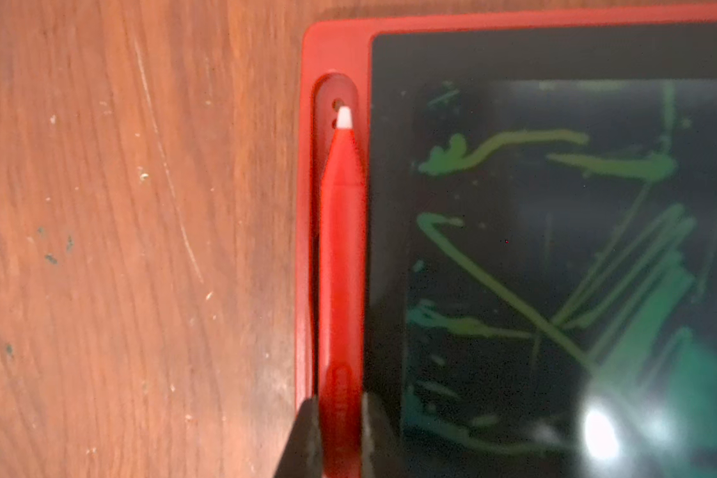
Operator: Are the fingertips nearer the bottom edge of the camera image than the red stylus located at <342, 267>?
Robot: yes
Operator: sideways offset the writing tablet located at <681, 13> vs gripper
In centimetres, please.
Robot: right 5.7 cm
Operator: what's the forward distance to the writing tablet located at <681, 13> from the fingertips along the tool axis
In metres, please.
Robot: 0.016 m
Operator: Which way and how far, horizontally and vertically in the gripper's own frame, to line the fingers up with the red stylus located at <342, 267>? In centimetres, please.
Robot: left 0.2 cm, then up 3.4 cm
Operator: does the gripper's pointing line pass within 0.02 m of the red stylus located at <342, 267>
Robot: no
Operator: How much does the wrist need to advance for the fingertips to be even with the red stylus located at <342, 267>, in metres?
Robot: 0.008 m
